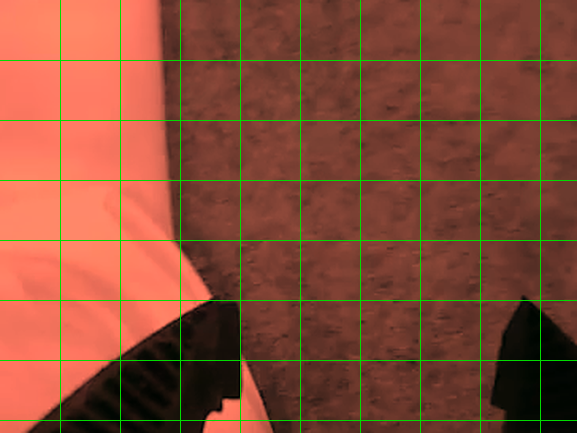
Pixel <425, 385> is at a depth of 8 inches.
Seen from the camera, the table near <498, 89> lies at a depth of 7 inches.
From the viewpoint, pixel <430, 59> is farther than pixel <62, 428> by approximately 3 inches.
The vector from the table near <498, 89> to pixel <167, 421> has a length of 5 inches.
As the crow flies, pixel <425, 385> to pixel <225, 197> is 3 inches.
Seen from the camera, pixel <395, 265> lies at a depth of 8 inches.
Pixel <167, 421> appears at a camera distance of 4 inches.
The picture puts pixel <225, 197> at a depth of 7 inches.
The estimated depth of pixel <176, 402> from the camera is 4 inches.
